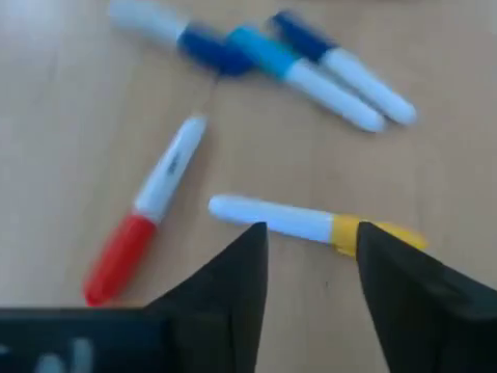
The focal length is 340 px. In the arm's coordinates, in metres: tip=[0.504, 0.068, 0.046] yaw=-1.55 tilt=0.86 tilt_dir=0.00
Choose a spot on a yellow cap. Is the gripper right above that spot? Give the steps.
Yellow cap: pixel (346, 234)
Spot straight below the gripper: (299, 269)
Gap right in the image ≈ 0.017 m
Gap up in the image ≈ 0.011 m
Image right, in the arm's axes = (cos(yaw), sin(yaw)) = (cos(-1.55), sin(-1.55)) = (0.021, -1.000)
Image up, in the arm's axes = (-sin(yaw), cos(yaw)) = (1.000, 0.021)
Move = gap right · image right + gap up · image up = 0.017 · (0.021, -1.000) + 0.011 · (1.000, 0.021) = (0.011, -0.017) m
Target = tip + move = (0.504, 0.068) + (0.011, -0.017) = (0.515, 0.051) m
Length of the move = √(0.011² + (-0.017)²) = 0.02025 m
Lined up (within 0.02 m)? 0.02025 ≥ 0.02, so no
